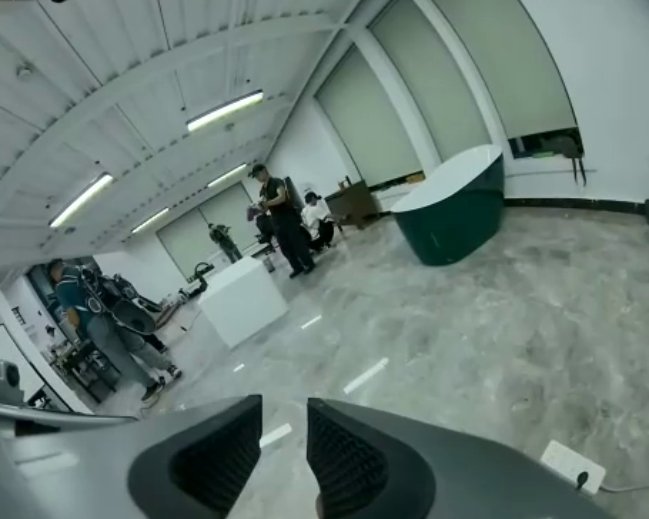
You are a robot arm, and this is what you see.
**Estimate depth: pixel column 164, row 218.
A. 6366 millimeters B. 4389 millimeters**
B

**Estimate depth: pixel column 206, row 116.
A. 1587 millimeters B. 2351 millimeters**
B

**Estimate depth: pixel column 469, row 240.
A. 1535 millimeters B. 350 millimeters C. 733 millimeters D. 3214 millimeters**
A

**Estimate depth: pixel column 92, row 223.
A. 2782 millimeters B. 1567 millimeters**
A

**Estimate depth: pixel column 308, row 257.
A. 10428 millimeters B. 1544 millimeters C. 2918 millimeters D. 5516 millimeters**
C

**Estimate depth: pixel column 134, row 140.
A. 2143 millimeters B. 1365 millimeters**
A

